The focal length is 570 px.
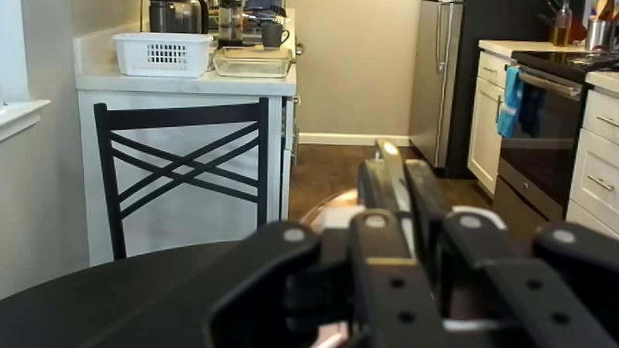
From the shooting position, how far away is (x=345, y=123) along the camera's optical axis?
4407mm

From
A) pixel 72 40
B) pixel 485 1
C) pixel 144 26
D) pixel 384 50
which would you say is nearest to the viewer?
pixel 72 40

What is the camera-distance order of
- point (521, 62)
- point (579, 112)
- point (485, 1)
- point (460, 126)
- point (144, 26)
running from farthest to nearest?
point (460, 126) > point (485, 1) > point (521, 62) > point (579, 112) > point (144, 26)

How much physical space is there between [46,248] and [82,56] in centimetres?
56.4

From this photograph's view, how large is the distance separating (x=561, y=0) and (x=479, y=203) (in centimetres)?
131.5

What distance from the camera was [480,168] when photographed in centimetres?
352.6

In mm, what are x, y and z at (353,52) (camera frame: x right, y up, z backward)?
(325, 915, -4221)

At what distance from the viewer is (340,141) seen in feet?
14.50

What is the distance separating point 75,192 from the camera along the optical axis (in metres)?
1.71

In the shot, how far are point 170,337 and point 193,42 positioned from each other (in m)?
1.66

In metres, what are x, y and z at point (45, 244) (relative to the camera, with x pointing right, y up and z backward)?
(-0.714, -0.190, -1.525)

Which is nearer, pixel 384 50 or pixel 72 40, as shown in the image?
pixel 72 40

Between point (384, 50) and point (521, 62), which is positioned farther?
point (384, 50)

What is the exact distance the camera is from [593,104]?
2166 millimetres

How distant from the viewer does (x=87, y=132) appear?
1717 mm

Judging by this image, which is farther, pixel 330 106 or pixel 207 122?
pixel 330 106

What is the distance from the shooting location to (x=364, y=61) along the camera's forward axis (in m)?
4.25

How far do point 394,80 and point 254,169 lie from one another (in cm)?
290.6

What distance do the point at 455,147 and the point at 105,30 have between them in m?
2.51

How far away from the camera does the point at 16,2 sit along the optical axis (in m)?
1.27

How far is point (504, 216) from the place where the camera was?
306.3 cm

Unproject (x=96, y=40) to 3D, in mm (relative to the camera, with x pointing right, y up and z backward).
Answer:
(-657, 412, -1716)

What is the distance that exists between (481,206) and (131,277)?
2815 mm
